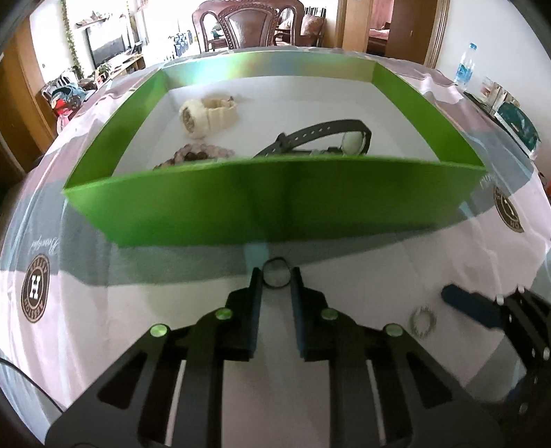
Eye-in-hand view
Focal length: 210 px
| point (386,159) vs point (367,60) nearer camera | point (386,159) |
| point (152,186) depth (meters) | 0.085 |
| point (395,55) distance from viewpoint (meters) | 1.973 |
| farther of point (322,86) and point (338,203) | point (322,86) |
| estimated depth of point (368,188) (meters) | 0.098 |
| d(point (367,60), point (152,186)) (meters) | 0.276 |
